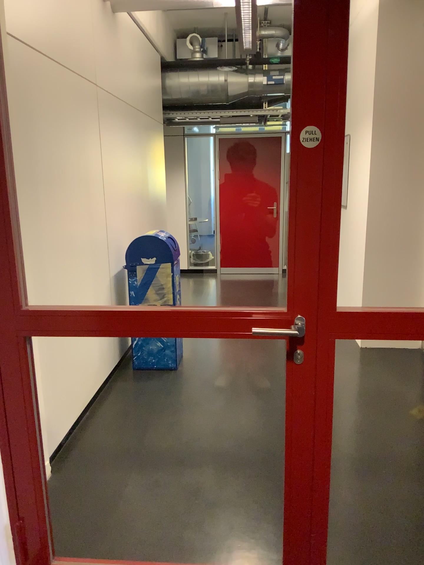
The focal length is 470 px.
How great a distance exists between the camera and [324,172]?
4.48 ft

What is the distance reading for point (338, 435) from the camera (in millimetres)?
2793

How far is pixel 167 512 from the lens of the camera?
85.0 inches

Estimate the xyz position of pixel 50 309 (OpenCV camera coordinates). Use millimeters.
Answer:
(-537, 93, 1556)

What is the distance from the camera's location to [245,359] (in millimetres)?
3926

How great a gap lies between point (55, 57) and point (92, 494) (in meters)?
2.30

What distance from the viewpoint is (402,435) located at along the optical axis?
2.77 meters

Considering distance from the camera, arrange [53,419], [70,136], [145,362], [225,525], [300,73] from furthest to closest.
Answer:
[145,362]
[70,136]
[53,419]
[225,525]
[300,73]

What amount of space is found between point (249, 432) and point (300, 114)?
2.04 metres

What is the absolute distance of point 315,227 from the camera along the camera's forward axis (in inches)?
55.0

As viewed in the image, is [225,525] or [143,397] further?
[143,397]

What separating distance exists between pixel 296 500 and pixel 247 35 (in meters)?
3.42

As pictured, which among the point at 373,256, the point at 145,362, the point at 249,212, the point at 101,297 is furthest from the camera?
the point at 373,256

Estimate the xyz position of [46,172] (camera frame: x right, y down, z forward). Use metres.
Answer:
(-0.87, -0.57, 2.47)

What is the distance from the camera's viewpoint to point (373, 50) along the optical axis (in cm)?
392

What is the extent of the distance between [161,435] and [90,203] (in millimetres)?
1564

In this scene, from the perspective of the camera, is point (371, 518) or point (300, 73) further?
point (371, 518)

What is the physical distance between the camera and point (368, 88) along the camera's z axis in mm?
4047

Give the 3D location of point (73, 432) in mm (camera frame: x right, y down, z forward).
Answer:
(-851, 923, 2855)

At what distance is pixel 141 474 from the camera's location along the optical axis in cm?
243

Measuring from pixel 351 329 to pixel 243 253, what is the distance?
5.79ft

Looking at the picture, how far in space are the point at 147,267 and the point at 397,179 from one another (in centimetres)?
216

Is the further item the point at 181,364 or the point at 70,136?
the point at 181,364
